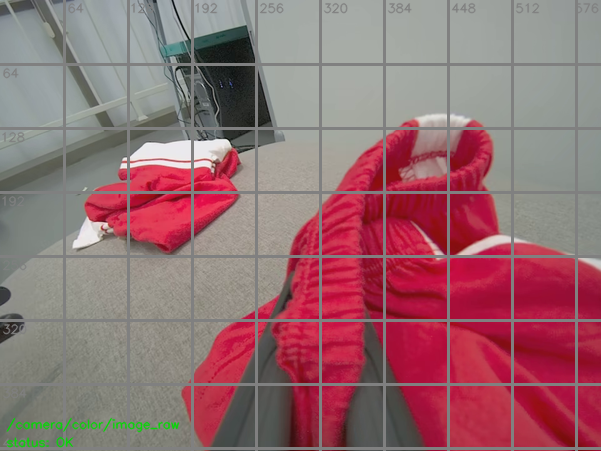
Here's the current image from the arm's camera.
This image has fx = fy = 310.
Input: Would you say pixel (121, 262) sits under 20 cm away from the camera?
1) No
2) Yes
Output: 1
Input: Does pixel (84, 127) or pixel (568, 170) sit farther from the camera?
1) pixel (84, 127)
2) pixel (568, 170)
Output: 1
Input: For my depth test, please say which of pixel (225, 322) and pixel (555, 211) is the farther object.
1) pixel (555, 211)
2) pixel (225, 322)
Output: 1
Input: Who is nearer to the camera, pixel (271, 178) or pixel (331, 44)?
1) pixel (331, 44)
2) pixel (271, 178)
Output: 2
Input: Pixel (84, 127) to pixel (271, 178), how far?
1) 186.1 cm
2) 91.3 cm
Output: 1
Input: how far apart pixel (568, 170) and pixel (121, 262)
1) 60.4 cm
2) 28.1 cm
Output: 1
